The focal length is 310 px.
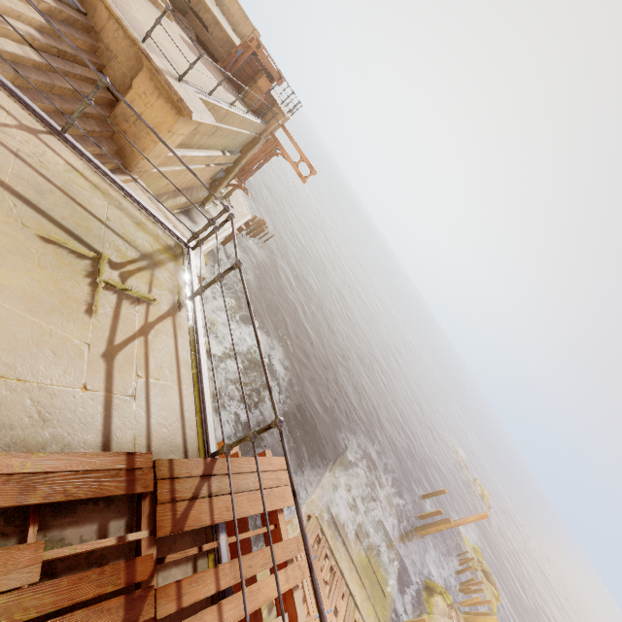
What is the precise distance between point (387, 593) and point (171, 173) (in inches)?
896

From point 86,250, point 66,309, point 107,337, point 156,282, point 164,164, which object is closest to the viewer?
point 66,309

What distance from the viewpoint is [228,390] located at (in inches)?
592

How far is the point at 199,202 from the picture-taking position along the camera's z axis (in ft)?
61.2

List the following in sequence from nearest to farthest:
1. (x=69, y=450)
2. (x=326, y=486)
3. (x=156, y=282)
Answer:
(x=69, y=450) → (x=156, y=282) → (x=326, y=486)

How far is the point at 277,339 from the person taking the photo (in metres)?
23.3

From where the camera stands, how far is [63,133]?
13.4ft

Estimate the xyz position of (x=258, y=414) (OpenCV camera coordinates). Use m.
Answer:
(-2.77, 5.41, 16.27)

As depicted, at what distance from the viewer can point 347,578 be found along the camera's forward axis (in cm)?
1406

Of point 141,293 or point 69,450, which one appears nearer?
point 69,450

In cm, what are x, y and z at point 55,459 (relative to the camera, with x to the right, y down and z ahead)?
(-180, 104, 219)

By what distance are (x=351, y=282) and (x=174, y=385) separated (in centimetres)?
6057

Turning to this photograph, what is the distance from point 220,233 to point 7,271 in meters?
17.1

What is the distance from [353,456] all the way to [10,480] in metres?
23.3

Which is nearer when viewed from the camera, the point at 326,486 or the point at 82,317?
the point at 82,317

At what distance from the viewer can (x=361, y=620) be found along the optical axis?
13.5 meters

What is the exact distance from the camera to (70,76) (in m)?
6.41

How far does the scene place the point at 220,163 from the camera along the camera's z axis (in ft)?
52.1

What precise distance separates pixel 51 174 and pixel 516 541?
291 feet

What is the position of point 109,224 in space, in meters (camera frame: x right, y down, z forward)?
(-2.60, -1.12, 4.01)

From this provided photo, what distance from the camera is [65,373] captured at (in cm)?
264

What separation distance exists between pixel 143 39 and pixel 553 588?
11127 cm

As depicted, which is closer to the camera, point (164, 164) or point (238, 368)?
point (238, 368)
